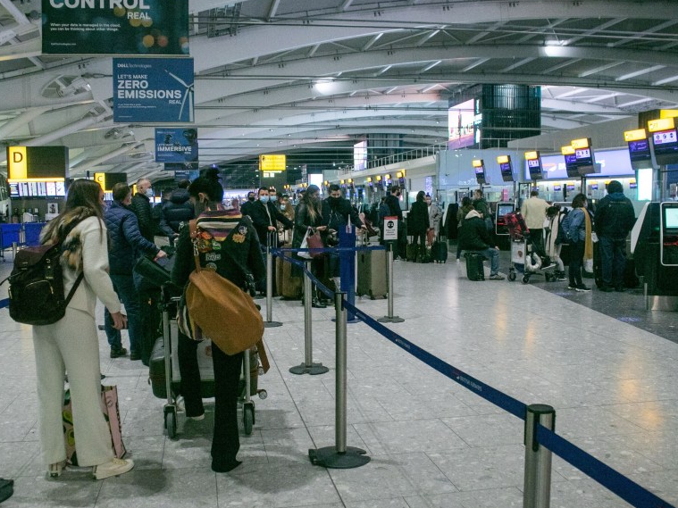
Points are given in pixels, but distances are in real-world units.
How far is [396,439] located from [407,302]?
571 centimetres

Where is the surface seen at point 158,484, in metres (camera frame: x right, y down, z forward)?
(-0.99, 1.27, 3.52)

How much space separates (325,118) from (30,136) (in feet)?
69.3

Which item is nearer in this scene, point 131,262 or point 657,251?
point 131,262

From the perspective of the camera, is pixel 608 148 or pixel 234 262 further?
pixel 608 148

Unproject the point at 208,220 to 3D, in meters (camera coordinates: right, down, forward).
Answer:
(-0.76, -0.19, 3.73)

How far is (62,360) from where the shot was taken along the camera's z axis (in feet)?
11.7

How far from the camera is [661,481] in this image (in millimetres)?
3574

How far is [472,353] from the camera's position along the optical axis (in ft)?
21.4

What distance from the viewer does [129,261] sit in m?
6.21

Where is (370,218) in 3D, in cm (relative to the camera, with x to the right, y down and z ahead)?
(94, -108, 1945)

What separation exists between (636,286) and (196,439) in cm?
941

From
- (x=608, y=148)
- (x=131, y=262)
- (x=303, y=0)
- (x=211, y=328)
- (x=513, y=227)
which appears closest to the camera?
(x=211, y=328)

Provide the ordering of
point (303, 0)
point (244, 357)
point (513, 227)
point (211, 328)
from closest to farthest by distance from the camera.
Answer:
point (211, 328) < point (244, 357) < point (513, 227) < point (303, 0)

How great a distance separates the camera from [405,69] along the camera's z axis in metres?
31.7

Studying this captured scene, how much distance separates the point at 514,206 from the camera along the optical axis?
18452 millimetres

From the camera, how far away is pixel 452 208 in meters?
17.9

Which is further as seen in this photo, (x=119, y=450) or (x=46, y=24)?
(x=46, y=24)

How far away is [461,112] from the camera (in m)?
38.1

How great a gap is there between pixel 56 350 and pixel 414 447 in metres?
2.21

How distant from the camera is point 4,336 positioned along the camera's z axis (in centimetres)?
754

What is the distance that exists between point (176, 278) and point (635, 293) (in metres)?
9.02

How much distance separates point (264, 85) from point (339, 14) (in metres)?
8.05
